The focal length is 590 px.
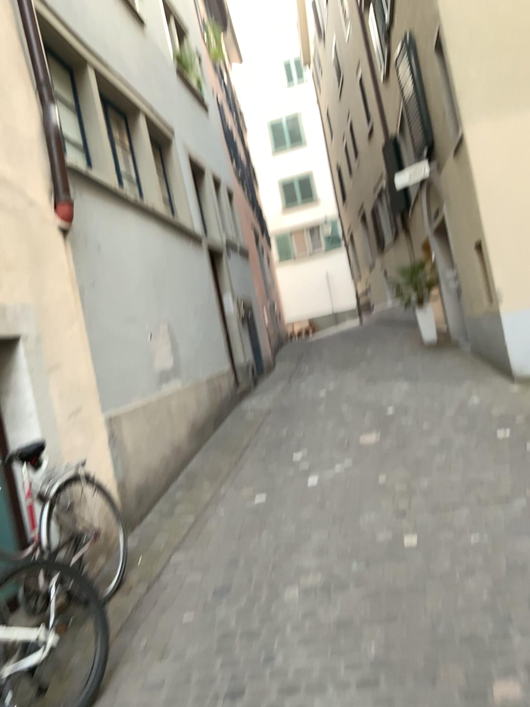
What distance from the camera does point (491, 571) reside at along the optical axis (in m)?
2.74

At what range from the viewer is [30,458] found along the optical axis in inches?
118

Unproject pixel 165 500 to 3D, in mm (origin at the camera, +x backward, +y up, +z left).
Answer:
(-4715, -1178, 797)

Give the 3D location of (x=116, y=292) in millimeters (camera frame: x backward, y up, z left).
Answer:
(-4727, 467, 1195)

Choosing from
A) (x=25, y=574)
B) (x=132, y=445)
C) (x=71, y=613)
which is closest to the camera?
(x=25, y=574)

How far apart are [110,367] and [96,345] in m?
0.23

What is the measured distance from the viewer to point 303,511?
13.0 ft

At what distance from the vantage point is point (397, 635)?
240 centimetres

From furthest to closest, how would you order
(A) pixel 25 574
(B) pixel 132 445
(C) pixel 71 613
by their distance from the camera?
(B) pixel 132 445 > (C) pixel 71 613 > (A) pixel 25 574

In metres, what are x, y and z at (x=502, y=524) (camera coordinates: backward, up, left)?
(-3.19, -0.93, -1.27)

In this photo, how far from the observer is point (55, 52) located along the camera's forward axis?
4395mm

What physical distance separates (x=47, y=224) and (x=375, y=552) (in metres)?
2.71

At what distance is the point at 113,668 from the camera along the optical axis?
101 inches

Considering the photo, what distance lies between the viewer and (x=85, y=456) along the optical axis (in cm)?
364

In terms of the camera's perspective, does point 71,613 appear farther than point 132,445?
No

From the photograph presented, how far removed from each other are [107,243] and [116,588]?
8.71 ft

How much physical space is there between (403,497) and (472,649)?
162 cm

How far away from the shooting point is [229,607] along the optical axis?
2869 millimetres

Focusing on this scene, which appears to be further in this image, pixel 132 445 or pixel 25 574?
pixel 132 445

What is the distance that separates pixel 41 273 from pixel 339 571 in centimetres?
239

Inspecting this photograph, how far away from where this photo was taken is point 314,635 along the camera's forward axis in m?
2.51

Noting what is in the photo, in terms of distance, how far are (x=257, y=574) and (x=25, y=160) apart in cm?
270
